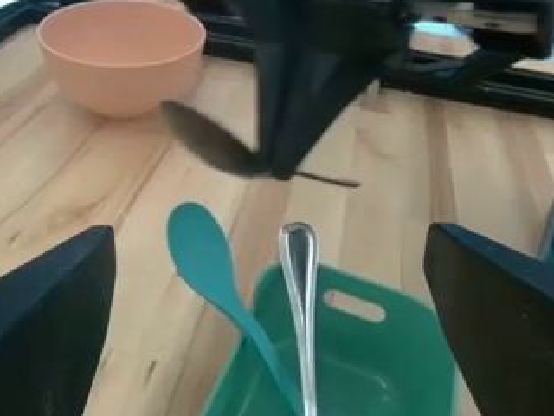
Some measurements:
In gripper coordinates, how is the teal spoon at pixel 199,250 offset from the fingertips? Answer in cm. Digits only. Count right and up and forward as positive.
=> (-2.6, -9.9, 17.4)
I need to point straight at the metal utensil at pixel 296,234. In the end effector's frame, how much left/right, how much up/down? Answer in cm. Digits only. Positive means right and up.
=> (2.7, -9.4)
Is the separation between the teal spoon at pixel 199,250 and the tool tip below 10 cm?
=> no
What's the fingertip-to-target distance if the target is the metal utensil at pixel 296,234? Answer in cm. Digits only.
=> 20.6
